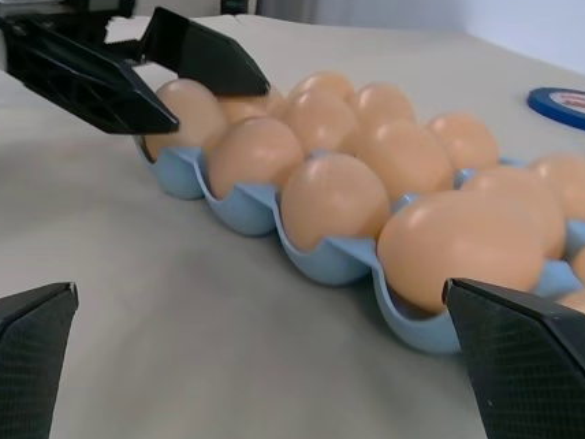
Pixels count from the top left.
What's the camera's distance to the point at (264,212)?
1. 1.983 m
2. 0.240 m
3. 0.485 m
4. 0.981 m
2.
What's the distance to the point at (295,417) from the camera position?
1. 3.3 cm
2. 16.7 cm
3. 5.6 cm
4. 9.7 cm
2.
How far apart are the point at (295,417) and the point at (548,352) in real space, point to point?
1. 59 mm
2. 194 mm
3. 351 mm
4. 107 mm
4.
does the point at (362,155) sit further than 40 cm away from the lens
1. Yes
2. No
2.
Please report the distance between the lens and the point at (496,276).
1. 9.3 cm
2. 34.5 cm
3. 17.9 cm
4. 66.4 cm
3.
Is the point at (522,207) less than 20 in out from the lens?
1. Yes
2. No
1.
